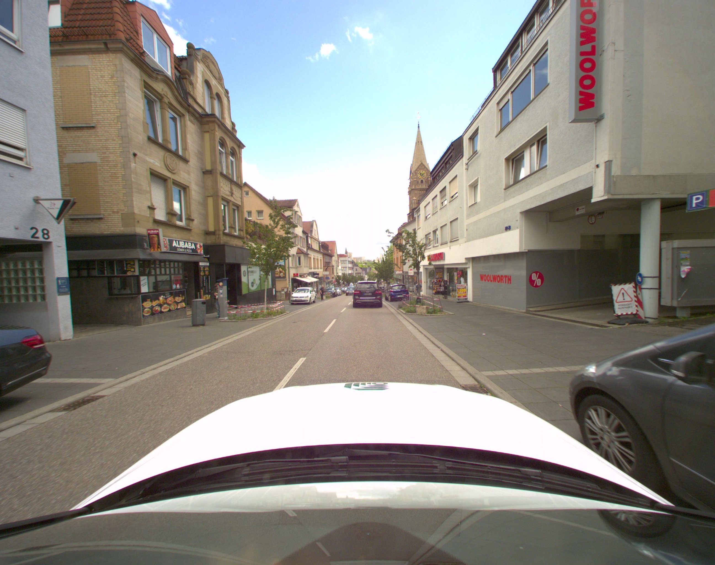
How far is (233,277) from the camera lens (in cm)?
1832

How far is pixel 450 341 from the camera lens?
666cm

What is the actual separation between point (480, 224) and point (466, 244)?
2116mm

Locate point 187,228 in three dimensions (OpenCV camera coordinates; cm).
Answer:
(-879, -262, 1340)

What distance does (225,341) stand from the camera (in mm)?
7886

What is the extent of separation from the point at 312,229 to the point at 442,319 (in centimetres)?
4059

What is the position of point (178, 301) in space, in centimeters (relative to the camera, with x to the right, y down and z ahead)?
(-863, 94, 1256)

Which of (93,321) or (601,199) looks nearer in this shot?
(601,199)

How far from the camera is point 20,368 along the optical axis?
3.58 metres

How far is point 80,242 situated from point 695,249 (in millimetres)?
20328

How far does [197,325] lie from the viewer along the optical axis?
1042 centimetres

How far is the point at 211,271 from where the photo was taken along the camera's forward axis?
50.3ft

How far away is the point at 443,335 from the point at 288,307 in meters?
14.0

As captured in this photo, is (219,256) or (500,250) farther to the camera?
(219,256)

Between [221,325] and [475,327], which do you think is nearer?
[475,327]

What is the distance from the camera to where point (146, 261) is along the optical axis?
1103 centimetres

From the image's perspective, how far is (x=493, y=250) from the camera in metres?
13.2

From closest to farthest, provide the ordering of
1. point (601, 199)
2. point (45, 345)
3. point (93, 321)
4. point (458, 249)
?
point (45, 345), point (601, 199), point (93, 321), point (458, 249)

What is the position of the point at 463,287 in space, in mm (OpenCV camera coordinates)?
(6554, 410, 17366)

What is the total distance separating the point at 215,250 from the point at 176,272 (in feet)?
9.66

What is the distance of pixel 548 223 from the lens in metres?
11.0

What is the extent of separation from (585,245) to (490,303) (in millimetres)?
4895

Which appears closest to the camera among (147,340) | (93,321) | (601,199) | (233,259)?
(601,199)
